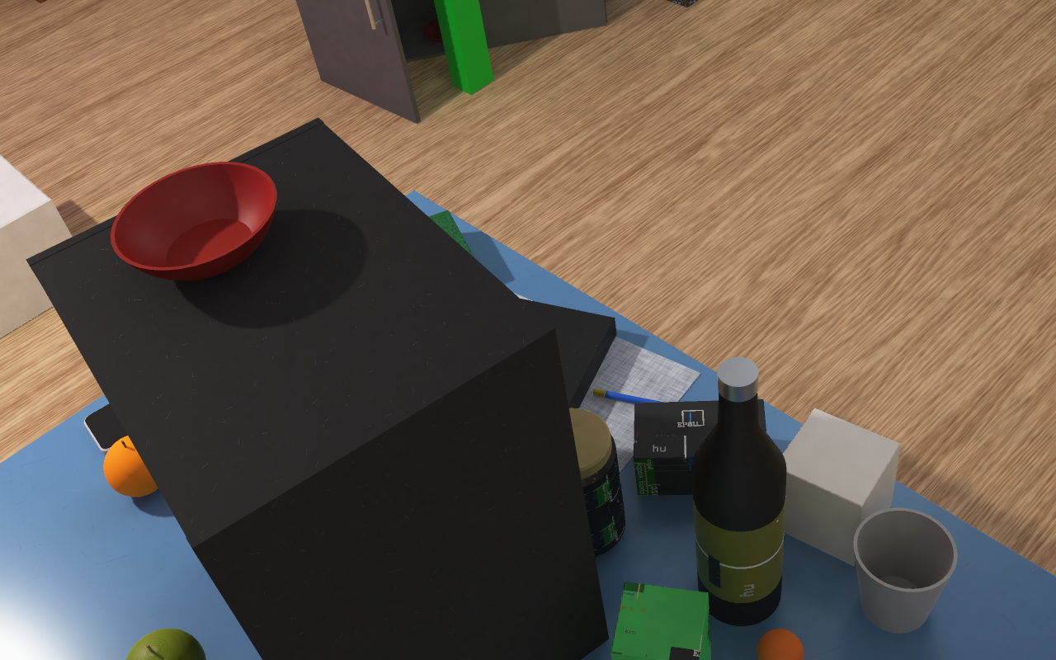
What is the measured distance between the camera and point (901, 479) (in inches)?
70.82

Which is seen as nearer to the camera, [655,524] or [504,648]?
[504,648]

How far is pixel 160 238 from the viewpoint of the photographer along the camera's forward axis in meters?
0.829

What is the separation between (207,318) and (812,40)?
2.313m

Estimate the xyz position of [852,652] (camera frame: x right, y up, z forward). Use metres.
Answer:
(0.285, -0.283, 0.957)

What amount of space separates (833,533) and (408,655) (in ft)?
1.364

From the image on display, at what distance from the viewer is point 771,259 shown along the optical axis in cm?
221.3

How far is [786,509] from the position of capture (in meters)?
1.023

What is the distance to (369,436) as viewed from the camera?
671 mm

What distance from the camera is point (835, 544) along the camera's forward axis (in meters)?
1.010

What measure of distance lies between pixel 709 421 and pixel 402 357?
0.456 m

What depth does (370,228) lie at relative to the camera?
2.679 feet

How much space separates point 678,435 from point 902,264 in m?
1.248

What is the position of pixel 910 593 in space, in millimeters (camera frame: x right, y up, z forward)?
(314, -216, 895)

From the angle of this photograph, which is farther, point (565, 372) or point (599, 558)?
point (565, 372)

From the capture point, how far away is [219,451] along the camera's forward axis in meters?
0.680

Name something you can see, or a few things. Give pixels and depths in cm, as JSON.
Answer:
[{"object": "box", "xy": [836, 482], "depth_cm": 96.9}, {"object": "bottle", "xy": [739, 504], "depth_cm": 85.9}]

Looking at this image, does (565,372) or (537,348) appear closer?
(537,348)
